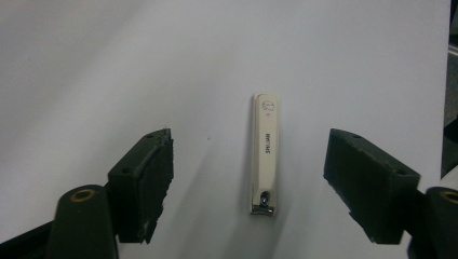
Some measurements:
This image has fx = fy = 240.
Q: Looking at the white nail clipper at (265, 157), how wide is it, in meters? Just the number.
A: 0.013
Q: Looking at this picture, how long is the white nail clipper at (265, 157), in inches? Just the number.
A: 2.7
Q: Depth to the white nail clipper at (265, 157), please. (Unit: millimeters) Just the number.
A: 124
